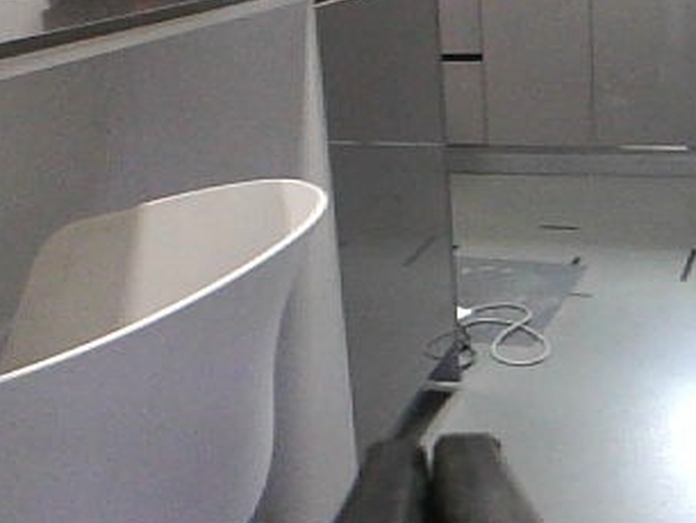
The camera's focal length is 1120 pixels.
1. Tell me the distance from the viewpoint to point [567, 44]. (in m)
Looks like 3.986 m.
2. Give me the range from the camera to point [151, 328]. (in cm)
Somewhere near 79.8 cm.
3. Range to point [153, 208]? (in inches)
That's 50.0 in.
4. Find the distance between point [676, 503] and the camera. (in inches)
Depth: 75.5 in.
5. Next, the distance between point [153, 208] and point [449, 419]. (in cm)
roughly 116.8 cm
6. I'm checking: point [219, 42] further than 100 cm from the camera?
yes
